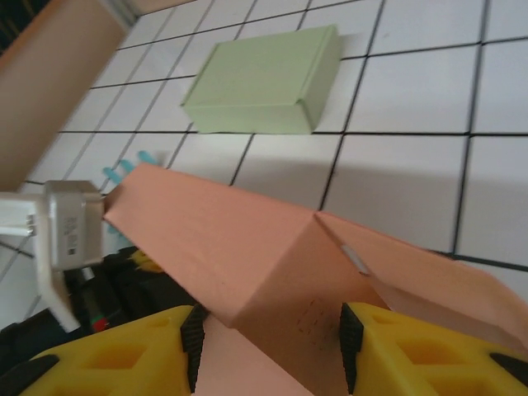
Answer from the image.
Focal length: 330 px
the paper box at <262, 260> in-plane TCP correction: Left: 0 centimeters / up: 2 centimeters
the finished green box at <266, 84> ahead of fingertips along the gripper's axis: 27 centimeters
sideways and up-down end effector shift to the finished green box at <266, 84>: Left: 0 centimeters / up: 3 centimeters
